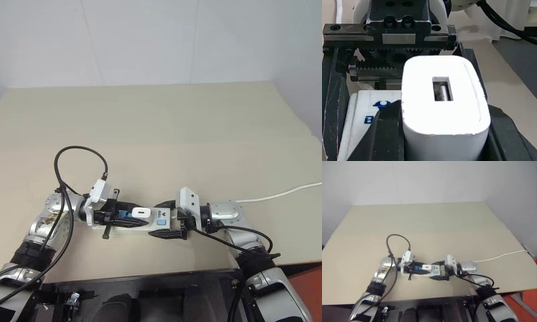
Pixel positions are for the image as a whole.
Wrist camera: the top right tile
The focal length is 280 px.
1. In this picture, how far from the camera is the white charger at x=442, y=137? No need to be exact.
Approx. 7 centimetres.
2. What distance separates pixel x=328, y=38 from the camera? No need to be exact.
Approx. 15 centimetres.
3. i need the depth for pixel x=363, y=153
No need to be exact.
Approx. 7 centimetres.
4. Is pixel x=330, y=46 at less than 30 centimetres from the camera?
Yes.
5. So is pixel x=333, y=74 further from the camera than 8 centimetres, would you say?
Yes.
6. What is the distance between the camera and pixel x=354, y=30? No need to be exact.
Approx. 16 centimetres.
